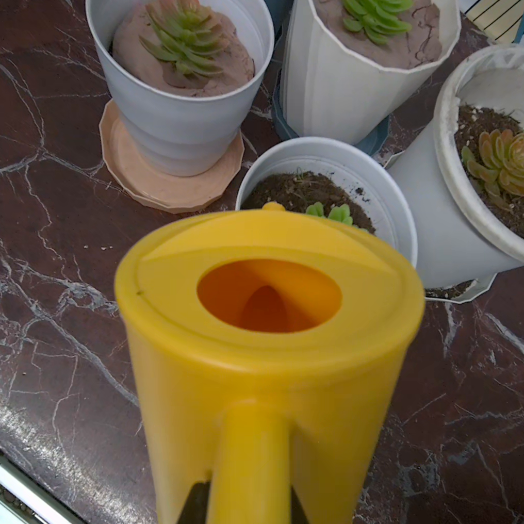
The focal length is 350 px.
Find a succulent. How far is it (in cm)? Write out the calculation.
Location: (374, 25)
Endpoints: (343, 21), (404, 21)
Size in pixels = 404 - 343 = 61 px
True size ~ 5.0 cm
Depth = focal length * true size / size in pixels = 350 * 5.0 / 61 = 28.7 cm
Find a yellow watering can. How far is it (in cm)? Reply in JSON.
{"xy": [302, 282], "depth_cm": 11.5}
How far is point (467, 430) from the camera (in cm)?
35.4
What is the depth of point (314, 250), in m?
0.118
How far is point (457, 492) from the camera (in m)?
0.340
